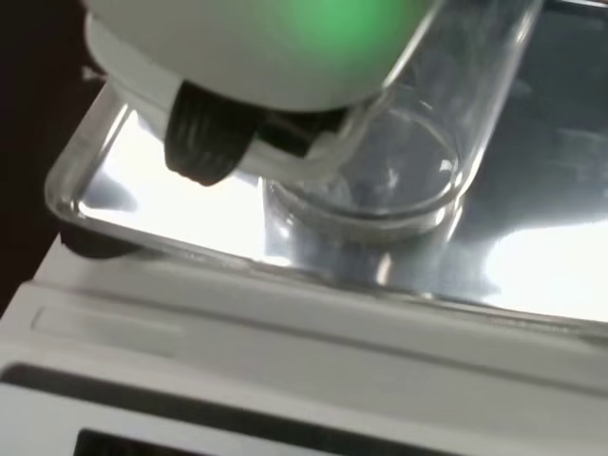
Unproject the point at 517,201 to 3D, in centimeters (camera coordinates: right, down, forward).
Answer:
(6.1, -0.8, 16.9)

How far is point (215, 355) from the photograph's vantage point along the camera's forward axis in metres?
0.150

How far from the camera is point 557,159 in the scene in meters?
0.179

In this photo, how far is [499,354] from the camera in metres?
0.152

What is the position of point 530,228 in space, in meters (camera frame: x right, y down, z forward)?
(0.063, 0.000, 0.164)

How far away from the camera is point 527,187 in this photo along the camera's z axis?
172 mm

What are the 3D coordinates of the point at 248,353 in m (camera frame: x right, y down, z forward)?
(-0.015, 0.032, 0.150)

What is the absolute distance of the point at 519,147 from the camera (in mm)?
181

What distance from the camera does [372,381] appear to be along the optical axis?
0.147 m

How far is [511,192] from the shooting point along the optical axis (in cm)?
17.1

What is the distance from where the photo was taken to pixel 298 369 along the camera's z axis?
0.148 meters

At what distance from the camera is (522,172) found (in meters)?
0.175
